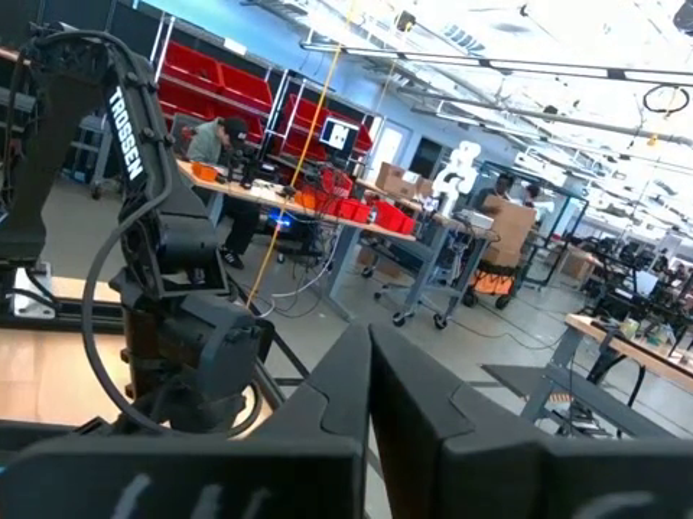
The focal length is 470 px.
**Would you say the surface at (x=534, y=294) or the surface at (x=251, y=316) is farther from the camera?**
The surface at (x=534, y=294), I'd say.

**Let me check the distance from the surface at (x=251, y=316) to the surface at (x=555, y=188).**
Approximately 5.15 m.

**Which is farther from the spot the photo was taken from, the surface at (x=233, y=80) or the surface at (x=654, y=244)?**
The surface at (x=654, y=244) is the more distant one.

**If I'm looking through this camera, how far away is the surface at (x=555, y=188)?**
The depth is 4.95 m.

